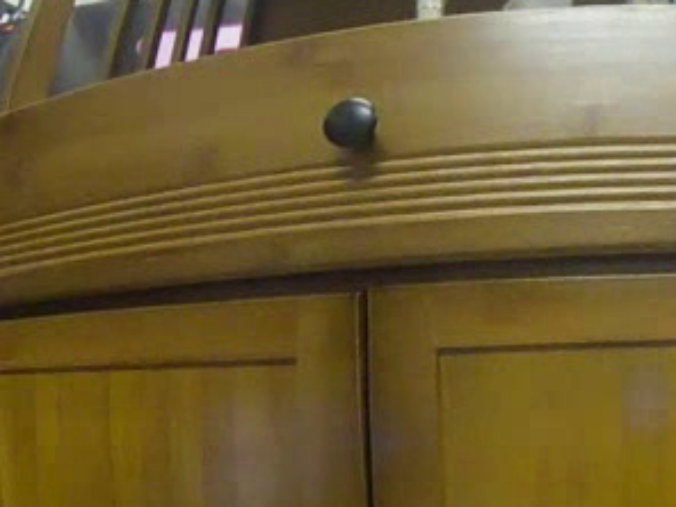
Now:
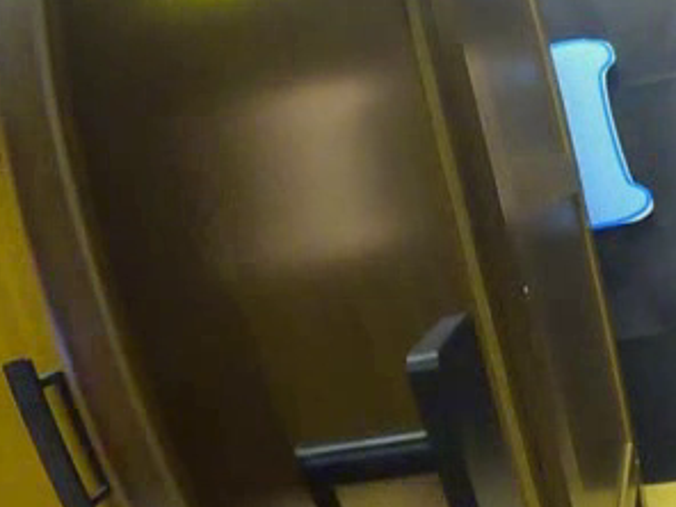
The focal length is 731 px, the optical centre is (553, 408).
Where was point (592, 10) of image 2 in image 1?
out of view
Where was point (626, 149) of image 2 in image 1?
out of view
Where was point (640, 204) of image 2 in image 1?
out of view
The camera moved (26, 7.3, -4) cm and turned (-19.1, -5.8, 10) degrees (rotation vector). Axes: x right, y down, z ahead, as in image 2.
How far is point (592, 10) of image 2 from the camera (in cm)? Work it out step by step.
Same point in image 1: out of view, so can't triangulate
Estimated depth ≈ 88.9 cm
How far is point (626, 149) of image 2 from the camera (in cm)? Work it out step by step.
Same point in image 1: out of view, so can't triangulate
Estimated depth ≈ 94.4 cm
